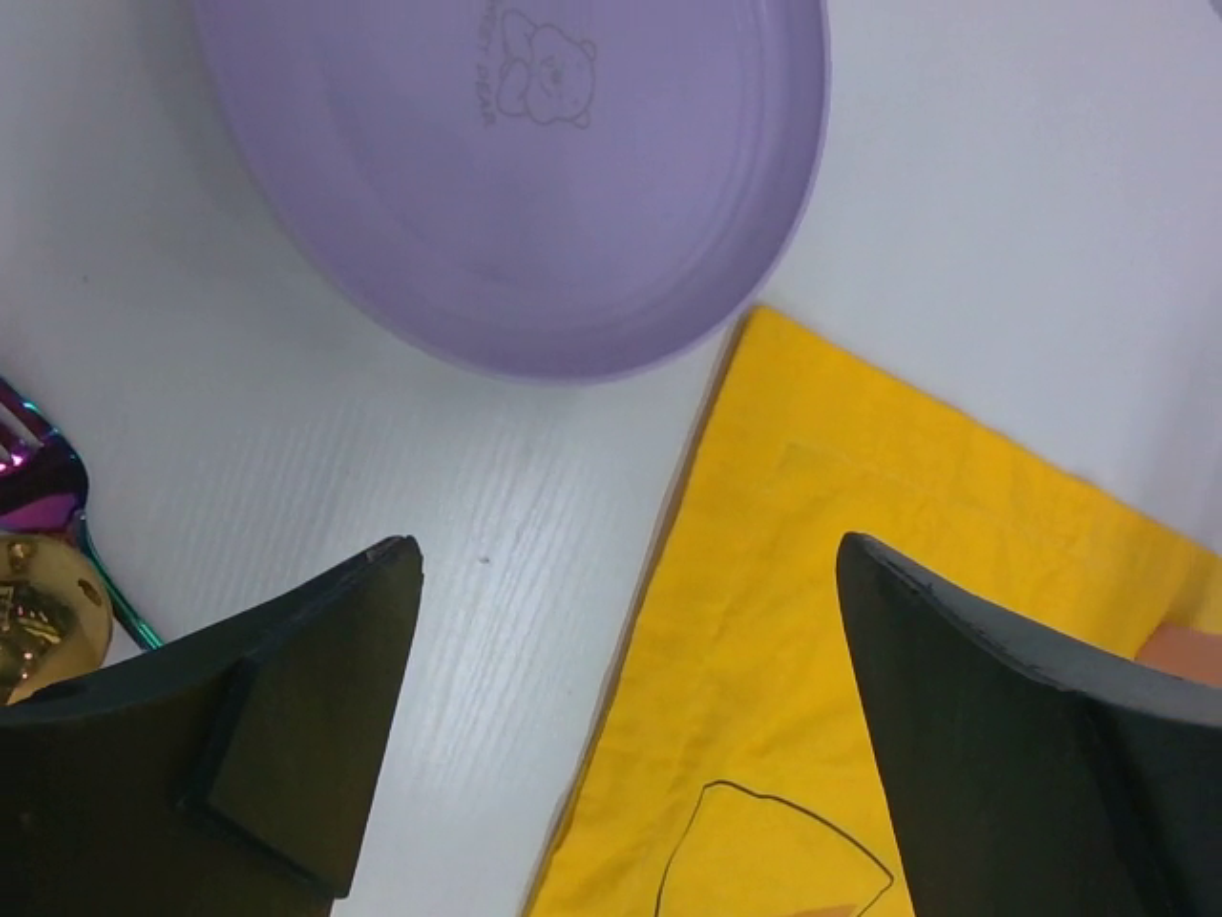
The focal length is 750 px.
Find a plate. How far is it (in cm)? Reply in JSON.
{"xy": [548, 186], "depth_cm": 24.6}
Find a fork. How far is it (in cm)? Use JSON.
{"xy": [44, 482], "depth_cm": 19.2}
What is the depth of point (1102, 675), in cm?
7.8
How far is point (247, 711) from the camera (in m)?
0.083
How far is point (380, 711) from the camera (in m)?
0.127
